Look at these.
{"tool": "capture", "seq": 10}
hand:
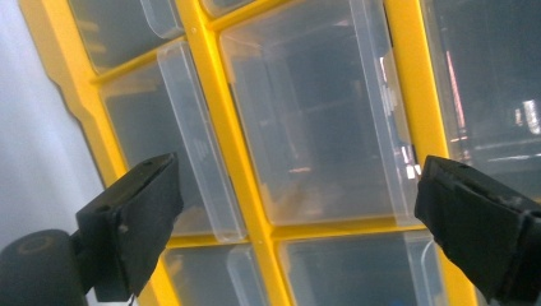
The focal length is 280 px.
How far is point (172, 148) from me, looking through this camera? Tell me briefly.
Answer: From the lens, point (172, 148) is about 6.8 in away.
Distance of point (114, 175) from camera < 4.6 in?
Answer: no
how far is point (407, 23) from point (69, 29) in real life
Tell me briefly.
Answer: As the crow flies, point (69, 29) to point (407, 23) is 7.7 in.
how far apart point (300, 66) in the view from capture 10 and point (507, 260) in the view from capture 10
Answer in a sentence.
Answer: The real-world distance between point (300, 66) in the view from capture 10 and point (507, 260) in the view from capture 10 is approximately 4.2 in.
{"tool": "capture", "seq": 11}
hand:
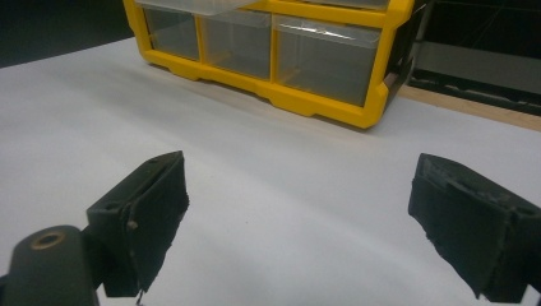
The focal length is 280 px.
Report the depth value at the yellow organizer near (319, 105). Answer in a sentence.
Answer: The range from the camera to the yellow organizer near (319, 105) is 12.3 in.
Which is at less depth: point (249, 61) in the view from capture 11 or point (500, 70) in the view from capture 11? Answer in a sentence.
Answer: Of point (500, 70) in the view from capture 11 and point (249, 61) in the view from capture 11, the one nearer the lens is point (249, 61) in the view from capture 11.
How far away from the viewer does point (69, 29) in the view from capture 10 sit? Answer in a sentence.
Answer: Point (69, 29) in the view from capture 10 is at a depth of 6.9 in.
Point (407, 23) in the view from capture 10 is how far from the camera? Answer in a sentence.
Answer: Point (407, 23) in the view from capture 10 lies at roughly 4.4 in from the camera.
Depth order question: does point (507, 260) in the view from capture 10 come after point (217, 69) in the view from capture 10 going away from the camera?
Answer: no
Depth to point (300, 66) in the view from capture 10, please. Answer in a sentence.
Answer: The estimated depth of point (300, 66) in the view from capture 10 from the camera is 5.4 in.
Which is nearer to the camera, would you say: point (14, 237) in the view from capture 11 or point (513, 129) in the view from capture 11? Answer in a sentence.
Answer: Checking point (14, 237) in the view from capture 11 against point (513, 129) in the view from capture 11, the one with less depth is point (14, 237) in the view from capture 11.
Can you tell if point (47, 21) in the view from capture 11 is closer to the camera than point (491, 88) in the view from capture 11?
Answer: yes
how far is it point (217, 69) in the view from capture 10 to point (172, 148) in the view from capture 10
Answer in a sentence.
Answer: Between point (217, 69) in the view from capture 10 and point (172, 148) in the view from capture 10, the distance is 2.3 in.
